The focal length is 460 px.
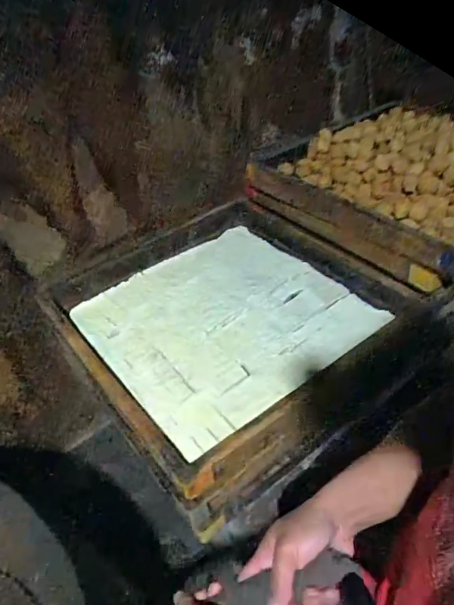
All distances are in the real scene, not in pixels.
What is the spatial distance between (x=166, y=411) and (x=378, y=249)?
561 millimetres

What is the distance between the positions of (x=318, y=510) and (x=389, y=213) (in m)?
0.718

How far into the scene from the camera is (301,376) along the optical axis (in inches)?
32.81

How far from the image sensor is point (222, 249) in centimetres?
117.8

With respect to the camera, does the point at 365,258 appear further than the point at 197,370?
Yes

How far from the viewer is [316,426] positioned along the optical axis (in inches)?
32.85

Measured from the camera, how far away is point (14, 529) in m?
0.782

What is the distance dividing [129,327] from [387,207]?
62.3 cm

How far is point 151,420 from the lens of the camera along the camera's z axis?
31.12 inches

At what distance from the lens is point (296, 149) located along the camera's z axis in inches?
50.25

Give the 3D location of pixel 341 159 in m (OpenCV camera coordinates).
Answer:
(0.285, -0.355, 1.149)

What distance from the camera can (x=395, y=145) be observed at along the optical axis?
112.5cm

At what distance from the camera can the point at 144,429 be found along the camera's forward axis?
77.0 centimetres

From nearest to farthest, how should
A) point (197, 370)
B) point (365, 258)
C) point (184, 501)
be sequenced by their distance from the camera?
point (184, 501) → point (197, 370) → point (365, 258)

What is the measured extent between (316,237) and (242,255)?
18.6cm

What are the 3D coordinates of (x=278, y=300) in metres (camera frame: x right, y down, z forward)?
(0.113, -0.004, 1.010)

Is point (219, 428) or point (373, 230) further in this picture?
point (373, 230)

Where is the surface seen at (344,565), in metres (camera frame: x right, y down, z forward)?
(0.120, 0.267, 0.470)

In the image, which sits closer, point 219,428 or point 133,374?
point 219,428

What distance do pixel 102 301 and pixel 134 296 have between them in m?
0.070

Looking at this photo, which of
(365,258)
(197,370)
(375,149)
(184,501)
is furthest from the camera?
(375,149)

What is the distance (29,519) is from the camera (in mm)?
795

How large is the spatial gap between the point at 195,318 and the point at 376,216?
45.3 cm
